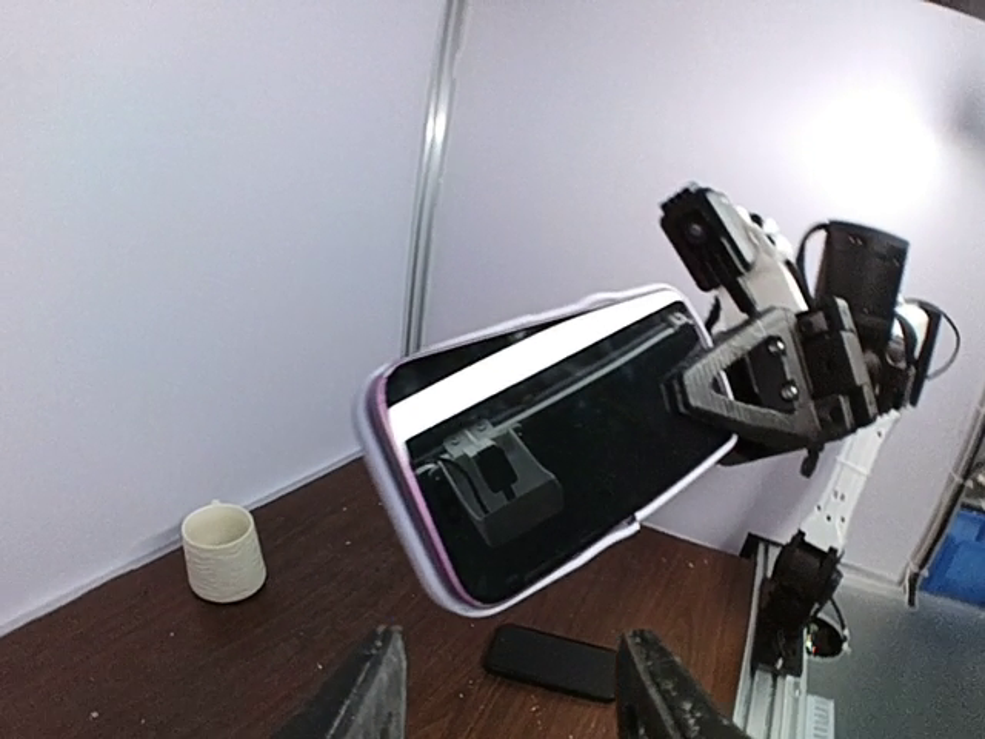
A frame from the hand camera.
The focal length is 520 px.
will need to grip the pink phone located at (x=525, y=442), how wide is it
I need it in meters. -> 0.07 m.
Distance from the phone case located at (x=388, y=462) to the pink phone located at (x=525, y=442) in meters? -> 0.04 m.
